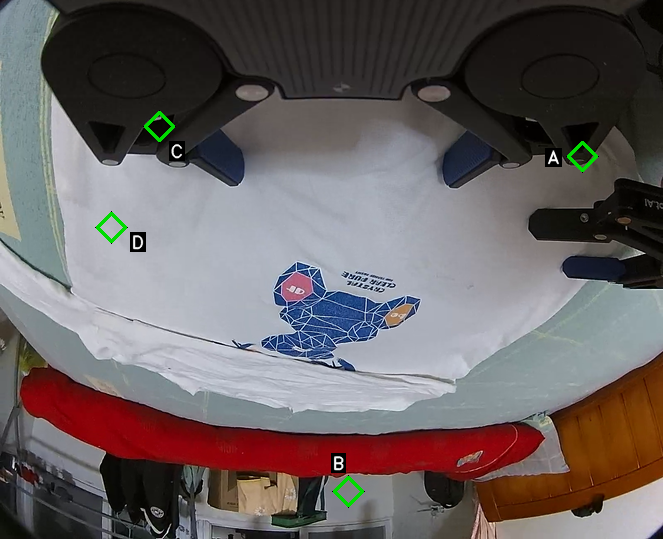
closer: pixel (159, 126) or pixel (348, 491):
pixel (159, 126)
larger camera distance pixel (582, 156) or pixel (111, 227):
pixel (111, 227)
